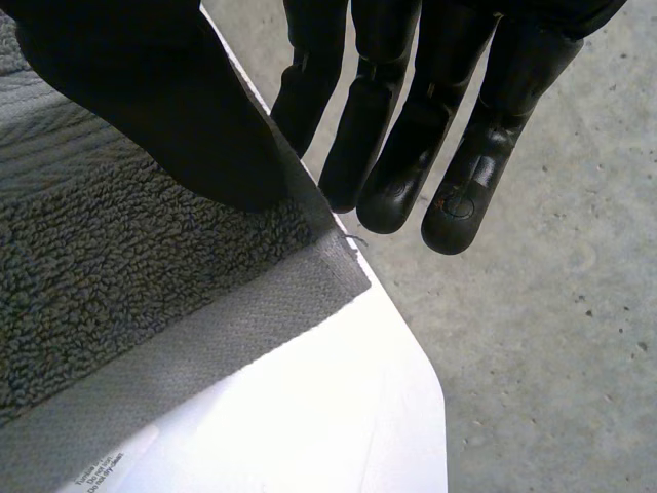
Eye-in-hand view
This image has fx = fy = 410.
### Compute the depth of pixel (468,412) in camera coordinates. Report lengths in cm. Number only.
57.7

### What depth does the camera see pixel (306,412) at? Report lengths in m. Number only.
0.253

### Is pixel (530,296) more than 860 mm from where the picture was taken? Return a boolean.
false

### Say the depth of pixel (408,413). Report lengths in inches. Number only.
15.7

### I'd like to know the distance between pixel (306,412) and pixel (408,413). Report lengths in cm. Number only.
18.4

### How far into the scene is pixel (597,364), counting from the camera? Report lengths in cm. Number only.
51.5

